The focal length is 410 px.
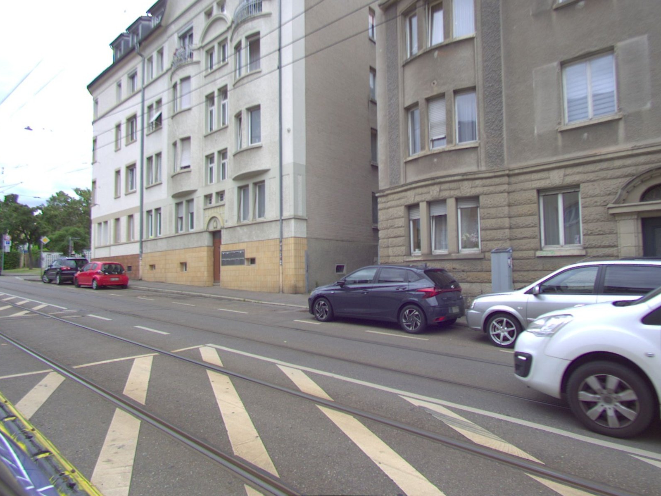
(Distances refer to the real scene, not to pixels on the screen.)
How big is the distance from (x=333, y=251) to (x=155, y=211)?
1305 centimetres

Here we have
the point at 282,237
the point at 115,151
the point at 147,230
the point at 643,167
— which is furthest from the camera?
the point at 115,151

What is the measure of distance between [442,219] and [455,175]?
154 cm

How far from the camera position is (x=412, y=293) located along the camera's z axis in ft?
28.7

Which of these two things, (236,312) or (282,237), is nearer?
(236,312)

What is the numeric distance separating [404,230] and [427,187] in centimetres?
162

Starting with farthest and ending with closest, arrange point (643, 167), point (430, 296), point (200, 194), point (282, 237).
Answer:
1. point (200, 194)
2. point (282, 237)
3. point (643, 167)
4. point (430, 296)

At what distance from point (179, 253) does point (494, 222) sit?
1722 centimetres

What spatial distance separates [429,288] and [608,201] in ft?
17.3

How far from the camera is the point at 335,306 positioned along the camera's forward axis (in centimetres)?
1015

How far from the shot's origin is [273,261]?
690 inches

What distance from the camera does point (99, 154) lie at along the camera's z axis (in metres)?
31.9

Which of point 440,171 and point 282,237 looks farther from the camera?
point 282,237

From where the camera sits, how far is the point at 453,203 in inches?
479

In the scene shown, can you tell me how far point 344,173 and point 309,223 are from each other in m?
3.40

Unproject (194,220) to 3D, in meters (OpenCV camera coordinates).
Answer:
(-8.20, -1.58, 25.09)

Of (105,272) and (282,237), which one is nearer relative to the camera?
(282,237)

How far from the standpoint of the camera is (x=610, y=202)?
382 inches

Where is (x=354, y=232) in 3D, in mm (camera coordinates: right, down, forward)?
(1172, -739, 19826)

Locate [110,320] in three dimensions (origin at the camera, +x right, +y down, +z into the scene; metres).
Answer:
(-4.95, 1.58, 9.38)

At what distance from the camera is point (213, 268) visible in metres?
21.3

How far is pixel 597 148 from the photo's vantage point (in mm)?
10124

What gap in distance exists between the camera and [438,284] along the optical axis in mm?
8667
